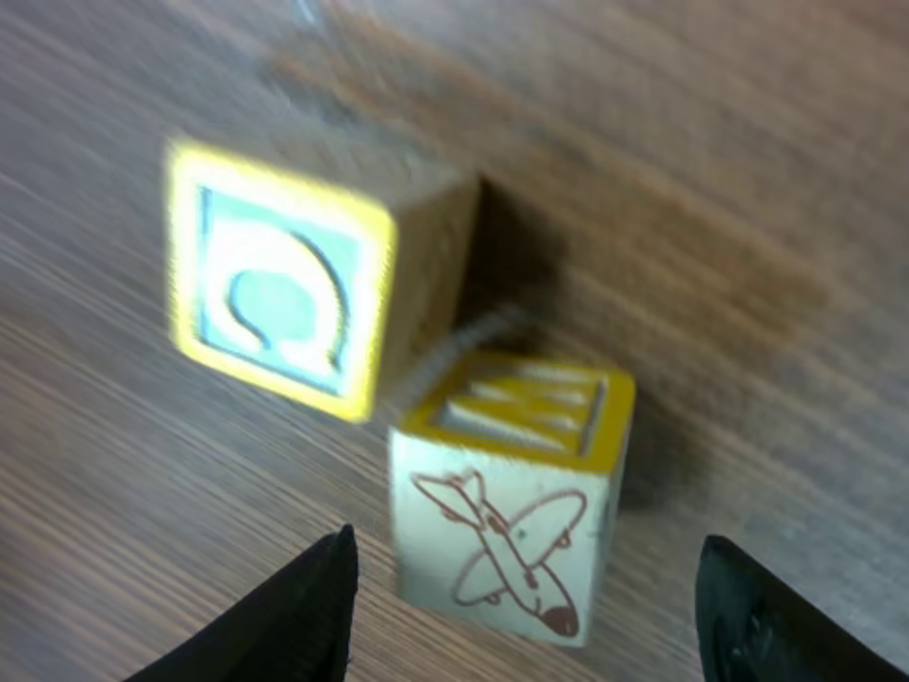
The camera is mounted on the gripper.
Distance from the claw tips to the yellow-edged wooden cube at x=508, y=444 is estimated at 2.7 centimeters.
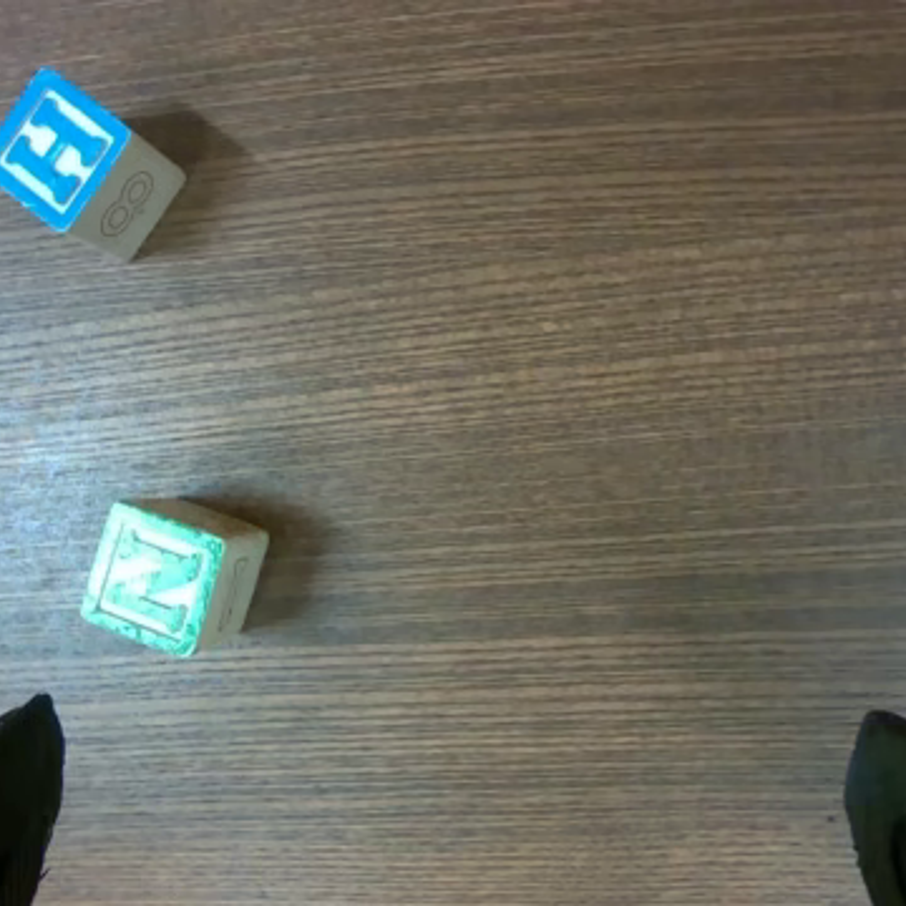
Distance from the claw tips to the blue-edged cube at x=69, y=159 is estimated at 16.9 centimeters.
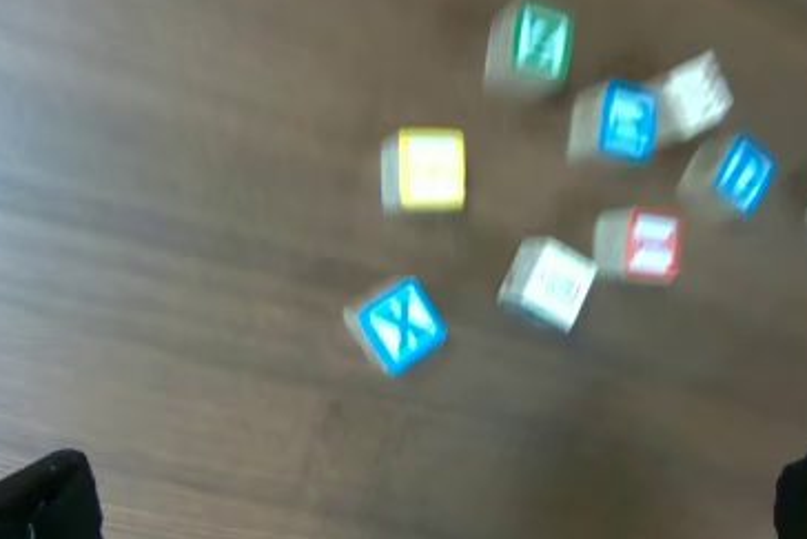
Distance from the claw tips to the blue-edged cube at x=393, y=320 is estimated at 21.5 centimeters.
